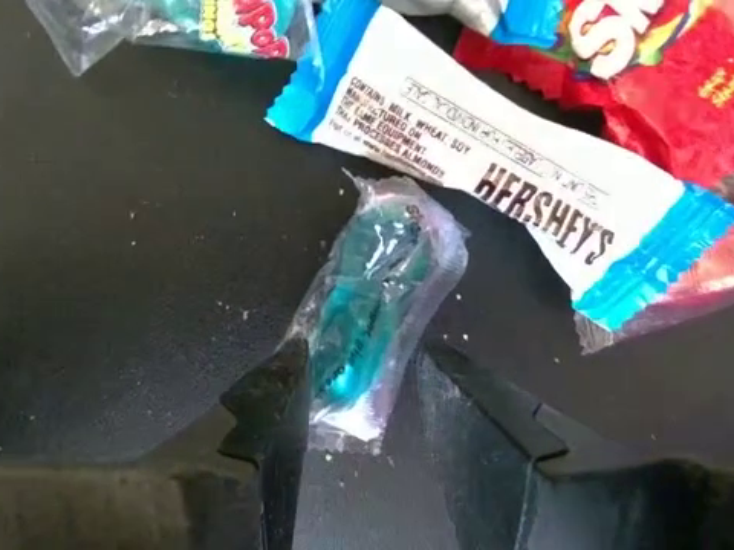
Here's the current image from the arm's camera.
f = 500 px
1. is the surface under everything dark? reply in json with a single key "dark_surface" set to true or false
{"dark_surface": true}
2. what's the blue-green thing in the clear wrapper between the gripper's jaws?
it's a piece of candy wrapped in clear plastic.
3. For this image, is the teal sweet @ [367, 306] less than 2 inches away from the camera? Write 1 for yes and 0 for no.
0
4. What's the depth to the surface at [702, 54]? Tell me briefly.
Its depth is about 4.0 inches.
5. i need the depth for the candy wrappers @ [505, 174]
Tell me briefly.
Its depth is about 3.9 inches.
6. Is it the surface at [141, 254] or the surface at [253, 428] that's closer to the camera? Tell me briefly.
The closer one is the surface at [253, 428].
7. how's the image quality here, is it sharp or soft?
it's a bit soft, though the larger printed lettering is still readable.
